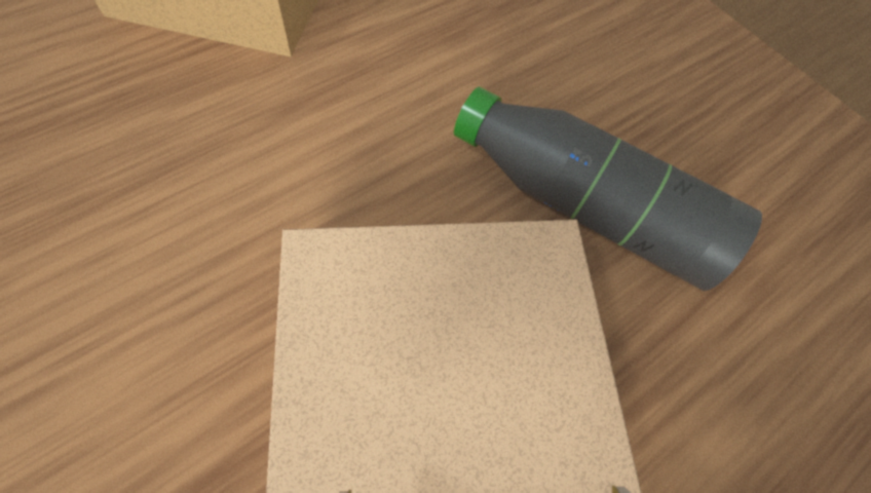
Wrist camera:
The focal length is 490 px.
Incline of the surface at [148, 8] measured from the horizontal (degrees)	90
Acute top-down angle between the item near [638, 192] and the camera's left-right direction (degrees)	32
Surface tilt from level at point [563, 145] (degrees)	22
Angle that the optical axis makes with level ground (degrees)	63
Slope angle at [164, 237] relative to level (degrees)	0
